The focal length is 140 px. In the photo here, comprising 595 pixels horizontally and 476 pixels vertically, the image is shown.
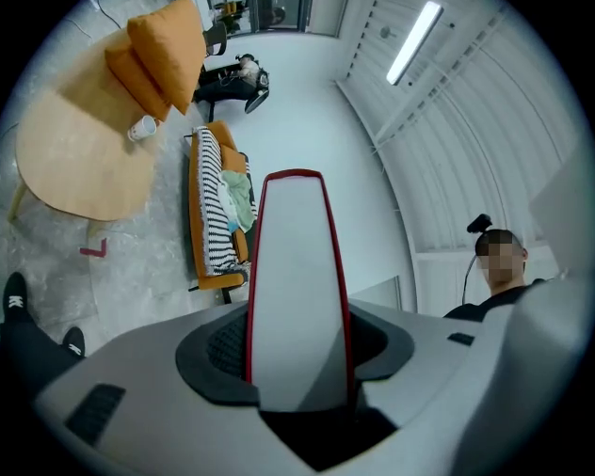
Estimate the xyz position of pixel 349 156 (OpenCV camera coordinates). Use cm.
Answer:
(81.7, -126.6, 196.7)

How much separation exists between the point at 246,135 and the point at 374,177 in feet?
6.895

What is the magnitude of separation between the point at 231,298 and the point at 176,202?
1277mm

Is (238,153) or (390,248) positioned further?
(390,248)

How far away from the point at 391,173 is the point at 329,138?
1094 millimetres

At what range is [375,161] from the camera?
2.003 metres

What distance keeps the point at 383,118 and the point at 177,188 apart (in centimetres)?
302.3

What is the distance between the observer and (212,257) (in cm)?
99.9

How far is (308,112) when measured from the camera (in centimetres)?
201.2

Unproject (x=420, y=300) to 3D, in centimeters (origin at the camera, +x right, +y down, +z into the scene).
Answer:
(184.2, 94.7, 166.4)

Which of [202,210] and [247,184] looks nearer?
[202,210]

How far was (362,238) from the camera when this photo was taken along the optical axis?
184.7cm

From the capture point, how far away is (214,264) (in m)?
0.993

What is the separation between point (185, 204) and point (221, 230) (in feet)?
1.719

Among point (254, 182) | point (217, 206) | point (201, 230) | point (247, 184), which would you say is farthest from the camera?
point (254, 182)

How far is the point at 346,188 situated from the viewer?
74.79 inches

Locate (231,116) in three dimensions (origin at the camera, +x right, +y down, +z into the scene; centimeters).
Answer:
(-115.9, -214.3, 189.1)

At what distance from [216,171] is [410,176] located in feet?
8.167

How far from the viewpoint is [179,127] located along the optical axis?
3.434 ft

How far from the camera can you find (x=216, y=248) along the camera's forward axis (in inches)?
41.11

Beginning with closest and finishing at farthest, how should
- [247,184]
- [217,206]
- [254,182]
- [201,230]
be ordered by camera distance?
[201,230] < [217,206] < [247,184] < [254,182]

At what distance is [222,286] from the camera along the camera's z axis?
0.994 m

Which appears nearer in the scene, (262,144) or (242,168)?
(242,168)
